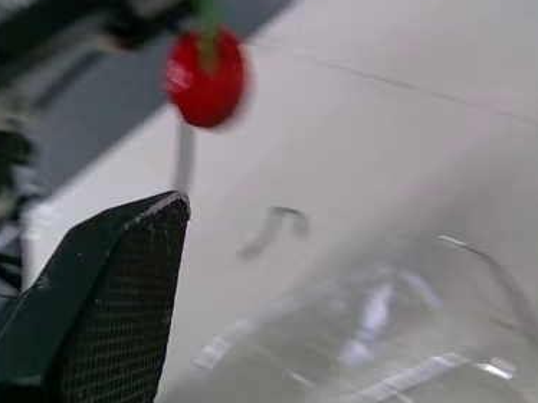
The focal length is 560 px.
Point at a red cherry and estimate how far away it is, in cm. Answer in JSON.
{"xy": [204, 82], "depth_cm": 17.2}
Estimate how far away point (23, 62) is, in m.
0.177
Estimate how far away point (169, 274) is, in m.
0.089
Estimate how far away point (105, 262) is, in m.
0.067
